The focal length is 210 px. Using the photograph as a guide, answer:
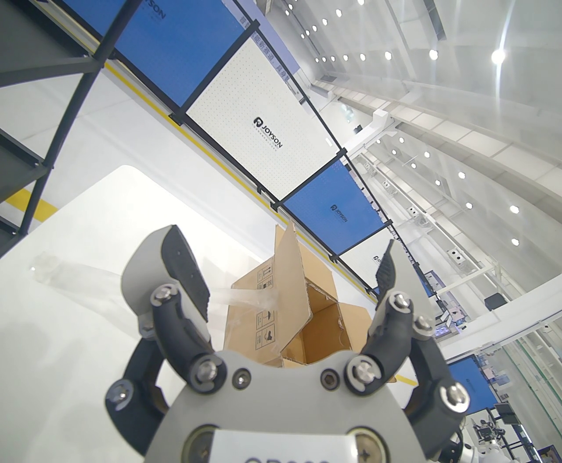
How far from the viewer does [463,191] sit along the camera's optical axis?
585.7 cm

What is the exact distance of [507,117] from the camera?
4.203m

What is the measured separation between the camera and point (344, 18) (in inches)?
218.06

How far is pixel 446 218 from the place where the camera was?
6.516 meters

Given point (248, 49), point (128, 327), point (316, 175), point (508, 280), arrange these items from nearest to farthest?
point (128, 327) < point (248, 49) < point (316, 175) < point (508, 280)

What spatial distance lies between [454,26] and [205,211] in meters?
6.261

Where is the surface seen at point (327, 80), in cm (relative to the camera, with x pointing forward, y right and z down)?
(685.7, 137.8, -506.8)

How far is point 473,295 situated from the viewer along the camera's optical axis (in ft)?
17.446

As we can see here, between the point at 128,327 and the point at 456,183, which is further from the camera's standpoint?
the point at 456,183

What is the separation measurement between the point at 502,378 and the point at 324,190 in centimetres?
666.2

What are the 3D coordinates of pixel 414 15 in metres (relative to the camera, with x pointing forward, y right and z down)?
(4.129, 2.830, -4.781)

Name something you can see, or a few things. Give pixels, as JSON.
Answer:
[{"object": "clear plastic bag", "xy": [66, 276]}]

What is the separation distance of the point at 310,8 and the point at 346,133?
392.8 centimetres

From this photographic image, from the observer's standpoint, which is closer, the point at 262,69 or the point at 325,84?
the point at 262,69

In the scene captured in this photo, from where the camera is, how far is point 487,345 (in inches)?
178.38

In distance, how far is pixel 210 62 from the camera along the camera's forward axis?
72.25 inches

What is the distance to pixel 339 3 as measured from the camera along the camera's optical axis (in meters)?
5.279

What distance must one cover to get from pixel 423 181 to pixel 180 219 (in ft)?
26.678
